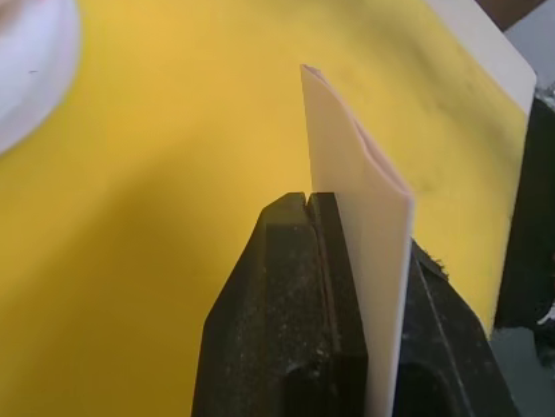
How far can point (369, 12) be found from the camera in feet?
0.92

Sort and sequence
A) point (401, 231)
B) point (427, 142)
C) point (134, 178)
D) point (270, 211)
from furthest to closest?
point (427, 142) → point (134, 178) → point (270, 211) → point (401, 231)

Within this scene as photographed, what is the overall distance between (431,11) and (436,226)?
20.0 cm

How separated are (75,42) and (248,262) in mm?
86

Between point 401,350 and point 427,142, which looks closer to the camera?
point 401,350

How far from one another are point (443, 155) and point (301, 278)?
203 millimetres

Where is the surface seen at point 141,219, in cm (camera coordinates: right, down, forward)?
(-3.2, 0.3, 12.4)

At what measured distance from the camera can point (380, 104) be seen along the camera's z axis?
23.5cm

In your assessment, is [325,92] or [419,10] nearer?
[325,92]

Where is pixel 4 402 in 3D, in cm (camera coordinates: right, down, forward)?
(-4.6, 3.2, 9.0)

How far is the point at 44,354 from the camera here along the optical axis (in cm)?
9.7

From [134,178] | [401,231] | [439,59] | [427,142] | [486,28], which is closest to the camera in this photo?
[401,231]

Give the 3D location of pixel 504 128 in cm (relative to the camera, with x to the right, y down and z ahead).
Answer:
(14.2, -5.0, 32.5)

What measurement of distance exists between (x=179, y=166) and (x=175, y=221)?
0.02 m

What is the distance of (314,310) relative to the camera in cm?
6.4

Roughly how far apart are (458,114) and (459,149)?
33 mm

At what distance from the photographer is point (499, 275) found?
9.13 inches

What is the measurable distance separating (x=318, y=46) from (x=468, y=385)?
7.37 inches

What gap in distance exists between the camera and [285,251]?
0.233 feet

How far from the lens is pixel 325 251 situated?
0.232ft

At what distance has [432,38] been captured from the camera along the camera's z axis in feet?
1.07

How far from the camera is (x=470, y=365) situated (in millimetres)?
61

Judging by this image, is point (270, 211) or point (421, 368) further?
point (270, 211)
